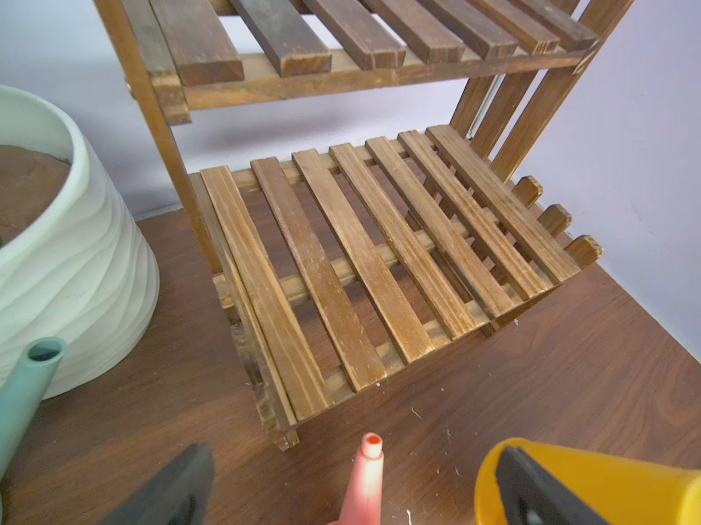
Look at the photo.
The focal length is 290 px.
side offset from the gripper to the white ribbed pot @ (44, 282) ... 19.9 centimeters left
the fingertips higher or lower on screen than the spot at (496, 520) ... higher
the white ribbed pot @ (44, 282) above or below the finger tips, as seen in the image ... above
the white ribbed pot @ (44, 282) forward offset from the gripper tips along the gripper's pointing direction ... 10.9 centimeters
